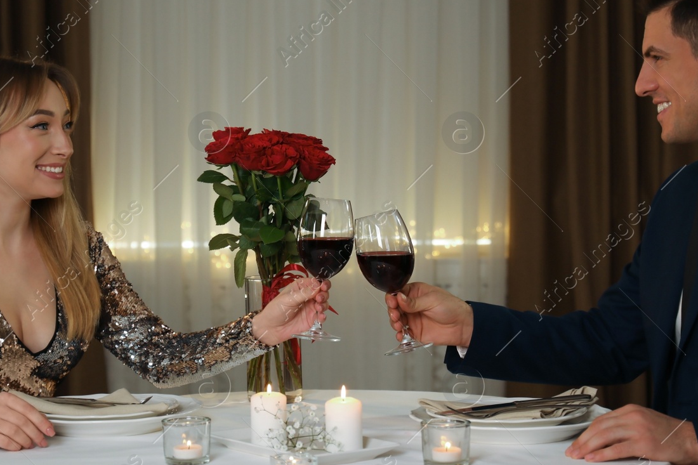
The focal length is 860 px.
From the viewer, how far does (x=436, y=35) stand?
406 centimetres

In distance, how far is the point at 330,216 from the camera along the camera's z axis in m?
1.47

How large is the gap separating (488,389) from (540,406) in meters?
2.77

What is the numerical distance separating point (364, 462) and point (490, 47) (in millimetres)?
3124

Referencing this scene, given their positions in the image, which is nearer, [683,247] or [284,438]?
[284,438]

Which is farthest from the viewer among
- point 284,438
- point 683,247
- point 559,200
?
point 559,200

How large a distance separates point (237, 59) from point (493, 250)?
150 centimetres

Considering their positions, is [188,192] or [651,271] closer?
[651,271]

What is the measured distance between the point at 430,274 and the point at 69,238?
2.20m

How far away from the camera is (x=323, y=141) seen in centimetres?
409

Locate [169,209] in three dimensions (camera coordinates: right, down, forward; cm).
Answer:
(-83, -11, 399)

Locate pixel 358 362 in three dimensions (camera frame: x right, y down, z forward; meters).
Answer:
(0.05, 0.61, 4.03)

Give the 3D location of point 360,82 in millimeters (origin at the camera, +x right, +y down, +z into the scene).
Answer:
(51, -698, 4057)

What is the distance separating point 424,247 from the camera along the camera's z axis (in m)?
4.07

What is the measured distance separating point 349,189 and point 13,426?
2.76m

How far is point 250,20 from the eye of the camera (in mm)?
4062

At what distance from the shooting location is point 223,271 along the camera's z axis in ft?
13.2

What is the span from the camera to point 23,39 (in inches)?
149

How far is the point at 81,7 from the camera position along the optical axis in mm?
3882

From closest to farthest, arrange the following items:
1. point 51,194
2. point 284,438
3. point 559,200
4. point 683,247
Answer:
1. point 284,438
2. point 683,247
3. point 51,194
4. point 559,200

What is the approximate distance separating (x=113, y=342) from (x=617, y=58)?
9.33 ft

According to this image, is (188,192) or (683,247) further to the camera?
(188,192)

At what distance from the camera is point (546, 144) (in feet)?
13.1
